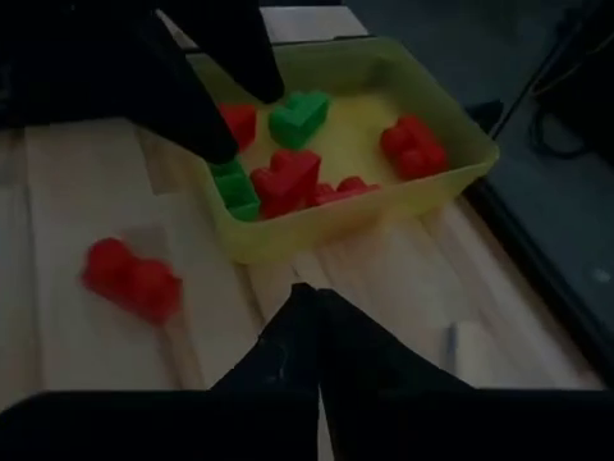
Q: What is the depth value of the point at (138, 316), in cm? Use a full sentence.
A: The distance from the camera to the point at (138, 316) is 28.2 centimetres.
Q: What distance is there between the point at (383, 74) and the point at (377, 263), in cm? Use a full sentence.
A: The distance of the point at (383, 74) from the point at (377, 263) is about 23.3 centimetres.
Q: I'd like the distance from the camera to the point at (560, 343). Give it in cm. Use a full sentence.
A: The range from the camera to the point at (560, 343) is 35.5 centimetres.
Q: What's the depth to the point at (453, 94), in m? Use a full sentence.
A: In this image, the depth of the point at (453, 94) is roughly 2.130 metres.
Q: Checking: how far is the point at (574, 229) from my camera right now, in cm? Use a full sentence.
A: The point at (574, 229) is at a depth of 174.2 centimetres.
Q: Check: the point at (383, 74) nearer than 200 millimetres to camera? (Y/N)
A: N
